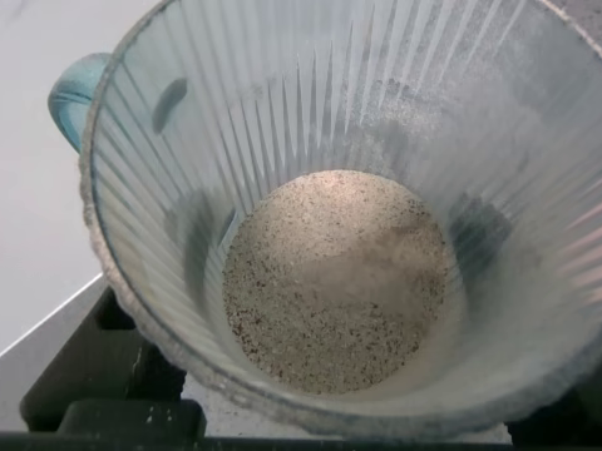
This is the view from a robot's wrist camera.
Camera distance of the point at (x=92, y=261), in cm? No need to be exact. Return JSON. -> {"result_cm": 47}
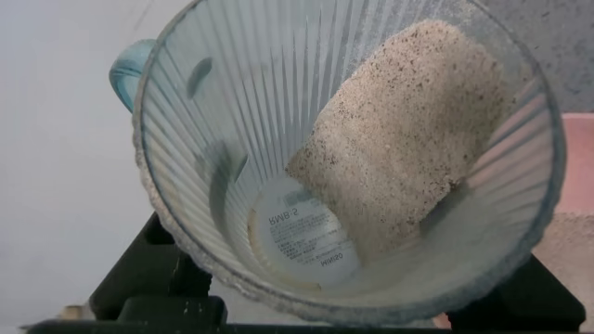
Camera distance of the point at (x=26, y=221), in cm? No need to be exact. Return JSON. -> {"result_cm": 52}
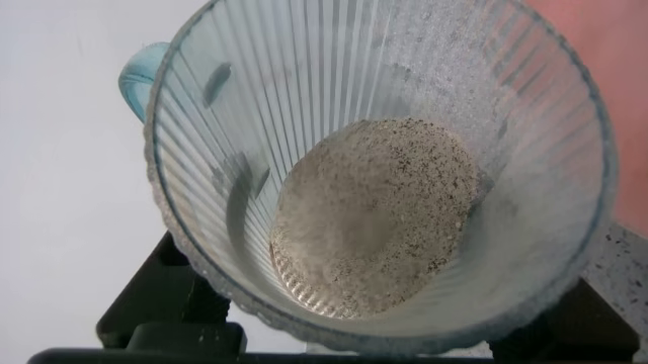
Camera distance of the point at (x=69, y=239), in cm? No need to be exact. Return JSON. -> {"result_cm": 36}
